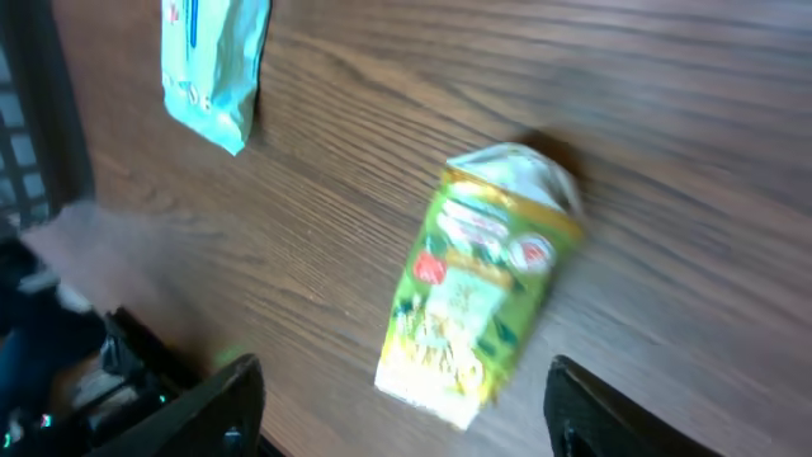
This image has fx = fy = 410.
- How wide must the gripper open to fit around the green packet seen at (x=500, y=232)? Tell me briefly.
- The breadth of the green packet seen at (x=500, y=232) is about 5.4 centimetres.
